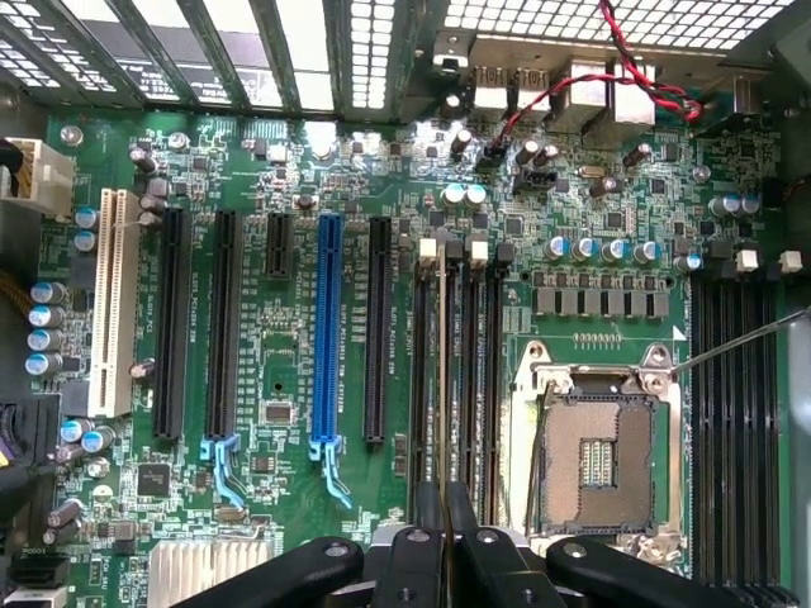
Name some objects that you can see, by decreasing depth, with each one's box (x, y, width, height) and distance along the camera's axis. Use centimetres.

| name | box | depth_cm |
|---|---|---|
| black expansion slot | [691, 270, 105, 337] | 22.1 |
| black expansion slot | [460, 263, 22, 234] | 21.2 |
| black expansion slot | [408, 262, 23, 254] | 21.2 |
| black expansion slot | [364, 217, 29, 228] | 20.7 |
| black expansion slot | [205, 210, 37, 230] | 20.2 |
| green motherboard | [34, 111, 748, 497] | 20.1 |
| black expansion slot | [265, 212, 29, 68] | 20.1 |
| black expansion slot | [482, 243, 32, 281] | 19.8 |
| black expansion slot | [152, 208, 39, 233] | 19.6 |
| blue expansion slot | [309, 214, 42, 294] | 19.6 |
| silver heatsink | [147, 540, 125, 68] | 19.0 |
| white expansion slot | [89, 189, 50, 229] | 18.7 |

